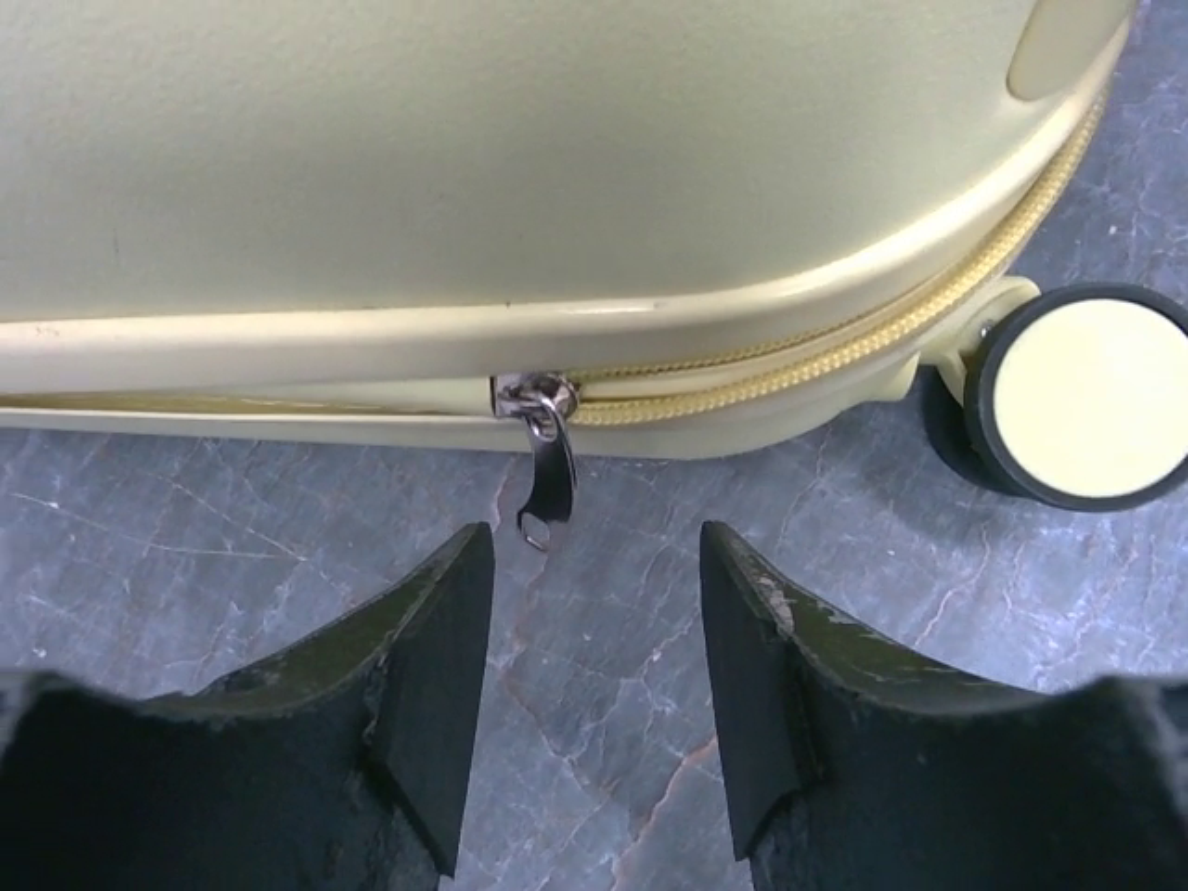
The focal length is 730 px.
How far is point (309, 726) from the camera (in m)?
0.055
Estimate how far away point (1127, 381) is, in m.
0.166
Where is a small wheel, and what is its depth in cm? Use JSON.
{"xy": [1079, 379], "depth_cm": 16.8}
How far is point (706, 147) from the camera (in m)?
0.077
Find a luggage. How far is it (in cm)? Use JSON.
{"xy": [650, 231], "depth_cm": 8.7}
